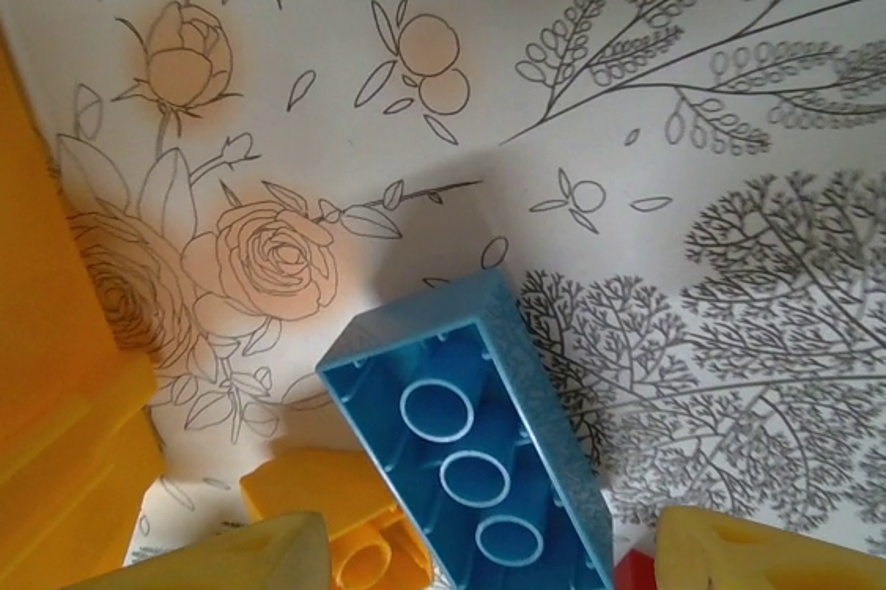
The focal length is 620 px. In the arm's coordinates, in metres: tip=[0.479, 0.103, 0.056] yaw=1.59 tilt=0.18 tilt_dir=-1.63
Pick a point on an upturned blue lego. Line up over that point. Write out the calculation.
Upturned blue lego: at (468, 446)
Going straight down, the gripper lands at: (507, 467)
Gap right in the picture ≈ -0.007 m
Gap up in the picture ≈ 0.004 m
Picture right, in the arm's axes = (cos(yaw), sin(yaw)) = (cos(1.59), sin(1.59)) = (-0.019, 1.000)
Picture up, in the arm's axes = (-sin(yaw), cos(yaw)) = (-1.000, -0.019)
Move = gap right × picture right + gap up × picture up = -0.007 × (-0.019, 1.000) + 0.004 × (-1.000, -0.019) = (-0.004, -0.007) m
Goal = tip + move = (0.479, 0.103) + (-0.004, -0.007) = (0.475, 0.096) m
Distance to move = √((-0.004)² + (-0.007)²) = 0.008 m
Already lined up (within 0.02 m)? 0.008 < 0.02, so yes
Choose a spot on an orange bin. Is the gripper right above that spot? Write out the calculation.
Orange bin: at (24, 318)
Going straight down, the gripper lands at: (507, 467)
Gap right in the picture ≈ -0.092 m
Gap up in the picture ≈ 0.024 m
Picture right, in the arm's axes = (cos(yaw), sin(yaw)) = (cos(1.59), sin(1.59)) = (-0.019, 1.000)
Picture up, in the arm's axes = (-sin(yaw), cos(yaw)) = (-1.000, -0.019)
Move = gap right × picture right + gap up × picture up = -0.092 × (-0.019, 1.000) + 0.024 × (-1.000, -0.019) = (-0.022, -0.092) m
Goal = tip + move = (0.479, 0.103) + (-0.022, -0.092) = (0.457, 0.011) m
Distance to move = √((-0.022)² + (-0.092)²) = 0.095 m
Lined up (within 0.02 m)? 0.095 ≥ 0.02, so no
